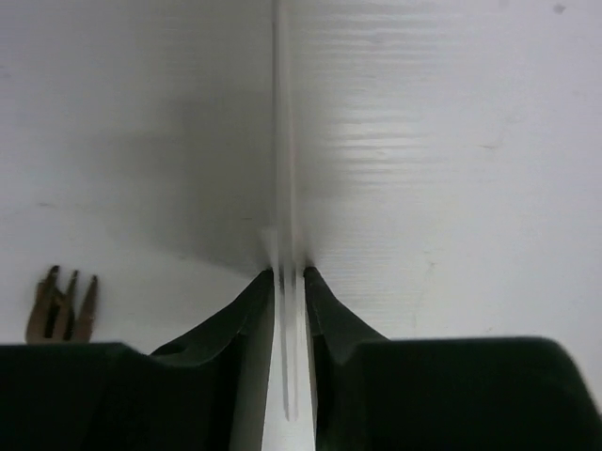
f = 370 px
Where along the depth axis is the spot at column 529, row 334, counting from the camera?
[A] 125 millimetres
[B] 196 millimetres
B

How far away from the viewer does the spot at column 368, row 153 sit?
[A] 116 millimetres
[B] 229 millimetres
A

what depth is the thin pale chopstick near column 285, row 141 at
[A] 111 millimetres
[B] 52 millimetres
A

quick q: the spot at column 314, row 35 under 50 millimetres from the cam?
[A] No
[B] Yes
A

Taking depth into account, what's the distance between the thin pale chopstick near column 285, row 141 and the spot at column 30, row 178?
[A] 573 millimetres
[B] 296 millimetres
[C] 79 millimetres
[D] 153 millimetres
C

